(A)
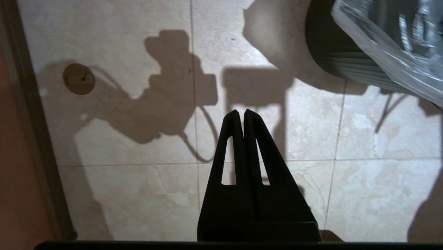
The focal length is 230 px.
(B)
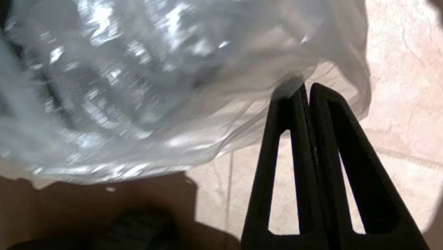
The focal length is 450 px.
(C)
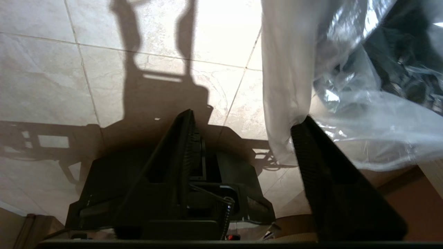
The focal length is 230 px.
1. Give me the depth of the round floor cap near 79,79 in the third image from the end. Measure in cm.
43.5 centimetres.
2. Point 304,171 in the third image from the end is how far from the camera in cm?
50.3 centimetres.
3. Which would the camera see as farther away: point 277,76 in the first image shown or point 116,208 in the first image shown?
Point 116,208 in the first image shown.
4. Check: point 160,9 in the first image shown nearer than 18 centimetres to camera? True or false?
False.
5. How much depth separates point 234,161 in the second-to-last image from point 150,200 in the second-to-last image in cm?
9.3 centimetres.
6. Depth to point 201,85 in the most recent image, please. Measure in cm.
48.3 centimetres.
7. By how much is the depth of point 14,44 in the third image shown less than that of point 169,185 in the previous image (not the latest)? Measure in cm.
20.0 centimetres.
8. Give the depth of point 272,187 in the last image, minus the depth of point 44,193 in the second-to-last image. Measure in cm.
25.9 centimetres.
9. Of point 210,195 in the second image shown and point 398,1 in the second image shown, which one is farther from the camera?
Point 210,195 in the second image shown.
